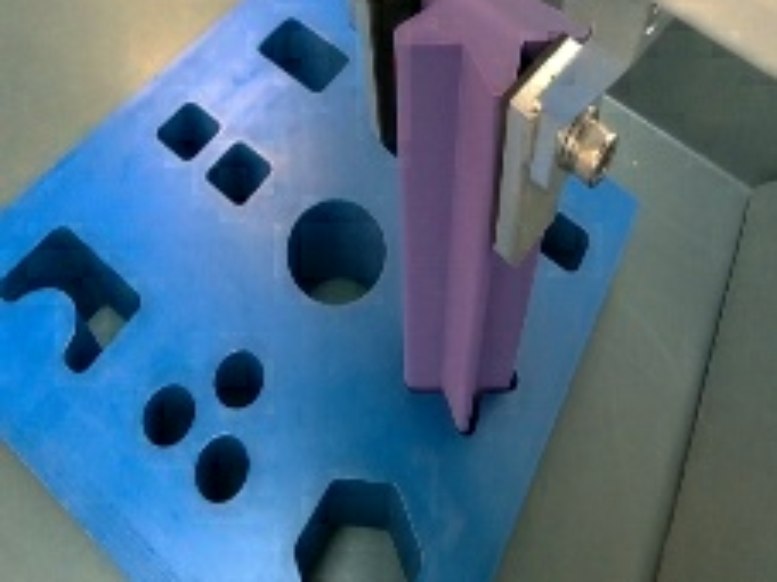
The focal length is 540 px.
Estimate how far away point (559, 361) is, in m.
0.220
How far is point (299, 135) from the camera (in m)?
0.255
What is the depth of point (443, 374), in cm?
18.5
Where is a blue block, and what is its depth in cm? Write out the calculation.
Pixel: (176, 371)
Edges: (46, 179), (519, 506)
Span in pixels = √((519 - 46)² + (506 - 179)²) = 575 px
Physical span ≈ 22.1 cm
Distance from the camera = focal length × physical span / span in pixels = 540 × 22.1 / 575 = 20.8 cm
